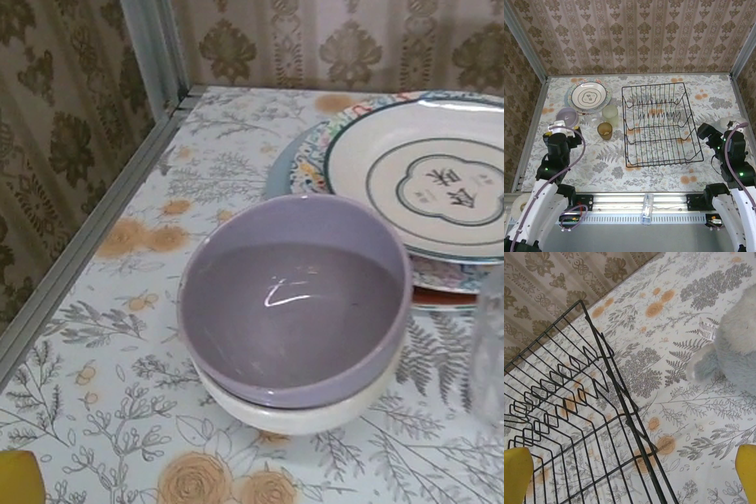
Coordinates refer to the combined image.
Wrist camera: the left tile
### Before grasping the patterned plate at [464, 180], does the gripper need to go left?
no

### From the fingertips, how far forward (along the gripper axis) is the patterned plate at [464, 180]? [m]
0.320 m or so.

